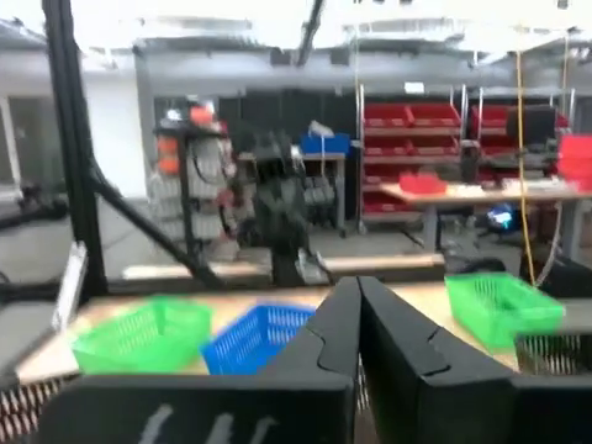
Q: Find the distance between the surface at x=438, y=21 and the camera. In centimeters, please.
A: 455.7 cm.
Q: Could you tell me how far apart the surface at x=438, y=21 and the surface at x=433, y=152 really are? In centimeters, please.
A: 152.2 cm.
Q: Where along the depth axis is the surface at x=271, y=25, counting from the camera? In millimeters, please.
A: 4671 mm.
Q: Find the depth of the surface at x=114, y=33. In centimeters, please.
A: 450.1 cm.
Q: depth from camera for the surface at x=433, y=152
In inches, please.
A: 179.6 in.
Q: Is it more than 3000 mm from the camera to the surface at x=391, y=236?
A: Yep.
